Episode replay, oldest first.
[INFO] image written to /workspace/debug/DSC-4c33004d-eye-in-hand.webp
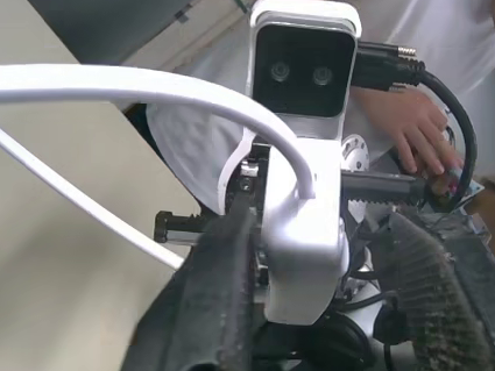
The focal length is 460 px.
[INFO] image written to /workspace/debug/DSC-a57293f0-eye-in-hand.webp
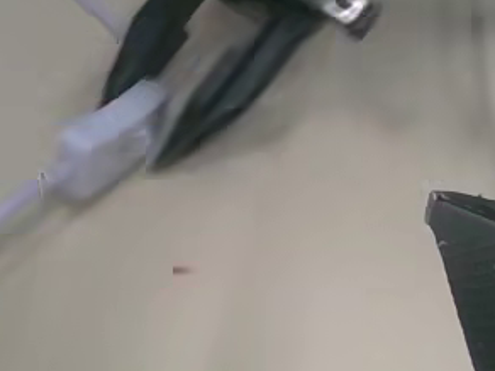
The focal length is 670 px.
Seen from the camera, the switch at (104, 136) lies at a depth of 0.226 m.
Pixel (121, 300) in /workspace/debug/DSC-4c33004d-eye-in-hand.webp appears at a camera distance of 0.340 m.
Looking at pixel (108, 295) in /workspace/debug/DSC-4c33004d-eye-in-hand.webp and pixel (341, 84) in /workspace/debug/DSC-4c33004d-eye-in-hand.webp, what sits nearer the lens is pixel (341, 84) in /workspace/debug/DSC-4c33004d-eye-in-hand.webp.
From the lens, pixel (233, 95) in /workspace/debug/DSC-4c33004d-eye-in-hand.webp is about 0.079 m away.
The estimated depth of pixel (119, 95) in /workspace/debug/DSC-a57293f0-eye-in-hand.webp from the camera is 0.244 m.
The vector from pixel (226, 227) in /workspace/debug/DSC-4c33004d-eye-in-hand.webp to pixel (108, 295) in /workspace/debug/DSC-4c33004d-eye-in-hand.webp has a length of 0.277 m.
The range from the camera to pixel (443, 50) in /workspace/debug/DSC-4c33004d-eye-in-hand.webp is 0.711 m.
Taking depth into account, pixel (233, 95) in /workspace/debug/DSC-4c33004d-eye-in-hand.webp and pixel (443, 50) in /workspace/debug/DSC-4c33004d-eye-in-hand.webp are 0.736 m apart.
